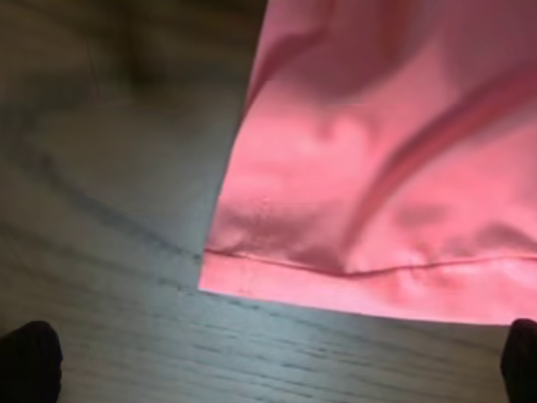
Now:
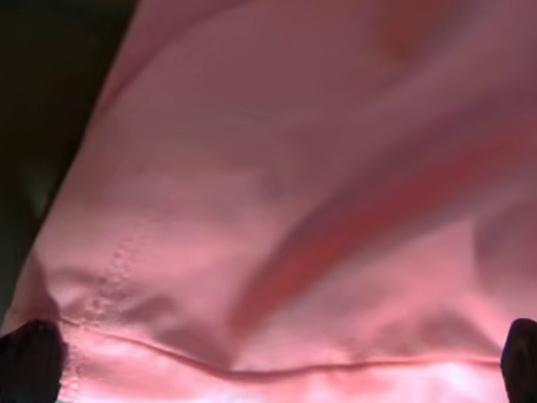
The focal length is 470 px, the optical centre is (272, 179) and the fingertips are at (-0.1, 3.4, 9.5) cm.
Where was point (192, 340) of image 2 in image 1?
[316, 256]
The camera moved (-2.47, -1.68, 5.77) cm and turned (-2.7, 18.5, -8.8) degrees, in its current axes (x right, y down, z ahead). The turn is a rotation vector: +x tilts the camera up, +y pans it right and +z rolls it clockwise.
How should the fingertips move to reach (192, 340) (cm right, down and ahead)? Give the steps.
Match in image 1: (316, 256)
Lens distortion: small
Without the rotation = (316, 256) rotated by (2.7, -18.5, 8.8) degrees = (152, 229)
Shift in y = 229 − 340 = -111 px
Pixels from centre = 229 − 179 = 50 px
Depth = (focal length × move down − pixels from centre × move ahead) / shift = (470 × (-1.68) − 50 × 5.77) / (-111) = (-789.6 − 288.5) / (-111) = -1078.1 / (-111) = 9.7 cm
Right of the camera = (x − centre x) × depth / focal length = (192 − 272) × 9.7 / 470 = -1.7 cm
Down from the camera = (y − centre y) × depth / focal length = (340 − 179) × 9.7 / 470 = 3.3 cm
From the fingertips = (right, down, depth) − fingertips = (-1.7, 3.3, 9.7) − (-0.1, 3.4, 9.5) = (-1.6, -0.1, 0.2) cm
Would the fingertips close on that exact spot? yes
